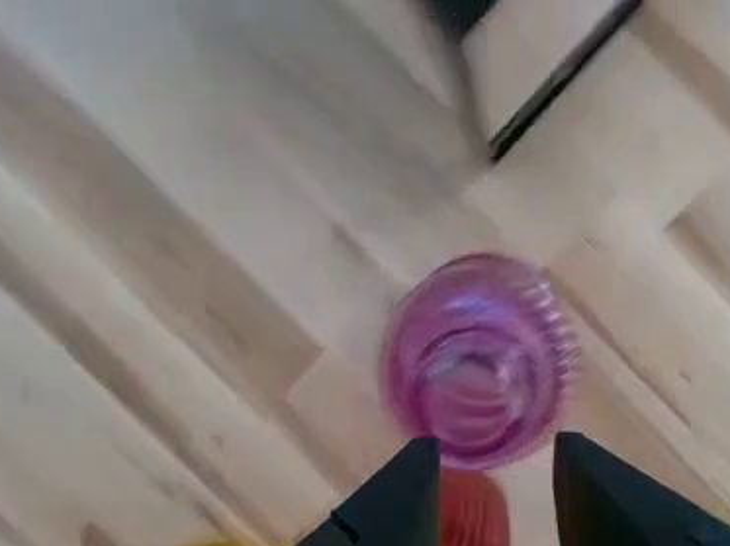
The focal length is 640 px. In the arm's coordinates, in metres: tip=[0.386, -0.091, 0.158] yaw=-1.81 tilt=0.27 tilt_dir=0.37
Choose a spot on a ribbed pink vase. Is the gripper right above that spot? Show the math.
Ribbed pink vase: at (478, 355)
Where the gripper would land: (513, 401)
Offset right in the image: about -0.009 m
Offset up in the image: about 0.011 m
Image right, in the arm's axes = (cos(yaw), sin(yaw)) = (cos(-1.81), sin(-1.81)) = (-0.237, -0.972)
Image up, in the arm's axes = (-sin(yaw), cos(yaw)) = (0.972, -0.237)
Move = offset right * image right + offset up * image up = -0.009 * (-0.237, -0.972) + 0.011 * (0.972, -0.237) = (0.013, 0.006) m
Goal = tip + move = (0.386, -0.091) + (0.013, 0.006) = (0.399, -0.085) m
Distance to move = sqrt(0.013^2 + 0.006^2) = 0.014 m
Lined up (within 0.02 m)? 0.014 < 0.02, so yes
